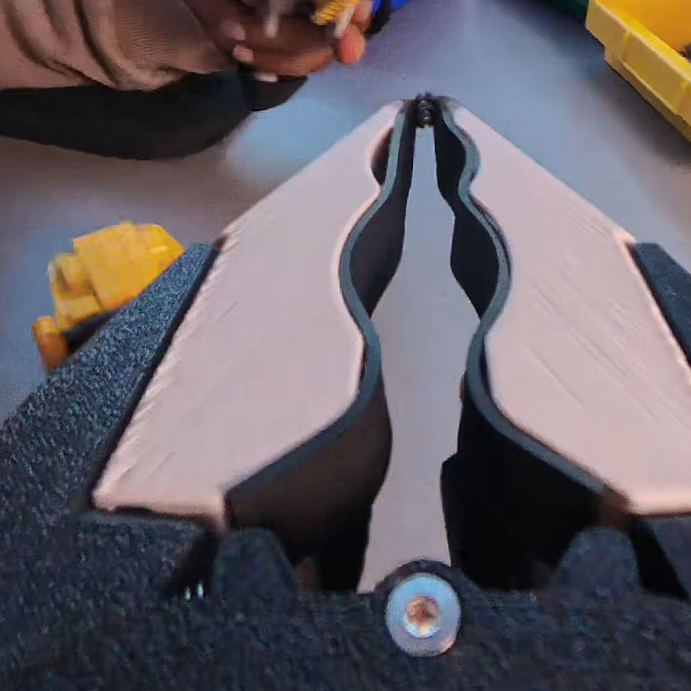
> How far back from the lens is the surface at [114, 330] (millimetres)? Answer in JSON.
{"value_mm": 87}
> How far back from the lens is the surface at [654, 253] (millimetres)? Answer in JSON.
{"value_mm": 89}
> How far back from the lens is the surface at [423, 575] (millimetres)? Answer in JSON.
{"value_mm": 61}
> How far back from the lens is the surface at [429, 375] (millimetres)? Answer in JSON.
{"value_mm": 287}
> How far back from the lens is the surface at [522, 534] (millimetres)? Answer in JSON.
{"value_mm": 80}
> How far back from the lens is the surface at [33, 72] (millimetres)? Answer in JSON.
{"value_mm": 403}
